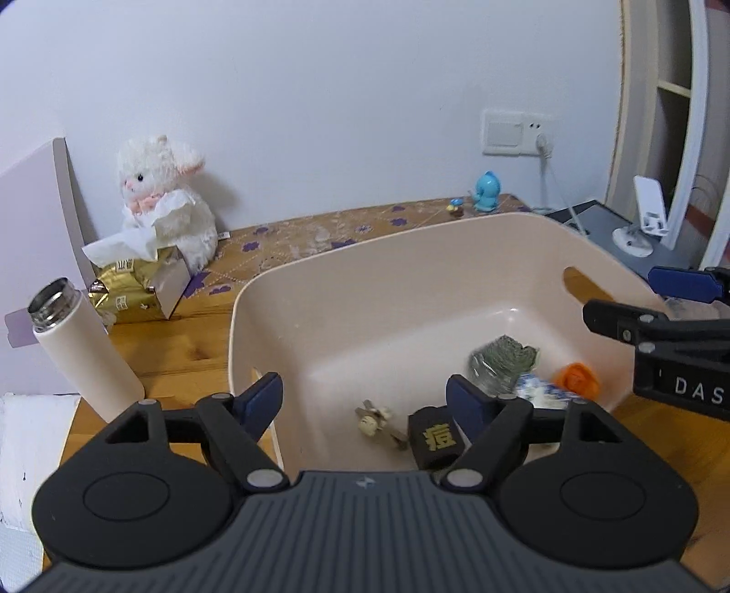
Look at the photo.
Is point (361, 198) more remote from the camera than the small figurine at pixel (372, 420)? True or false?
True.
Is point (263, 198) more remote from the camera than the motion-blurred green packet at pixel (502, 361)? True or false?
True.
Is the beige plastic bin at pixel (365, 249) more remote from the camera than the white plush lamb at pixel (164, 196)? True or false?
False.
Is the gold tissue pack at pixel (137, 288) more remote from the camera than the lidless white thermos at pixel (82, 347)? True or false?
True.
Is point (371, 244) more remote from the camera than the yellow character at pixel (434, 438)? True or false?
True.
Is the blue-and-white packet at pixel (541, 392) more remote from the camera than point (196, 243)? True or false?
False.
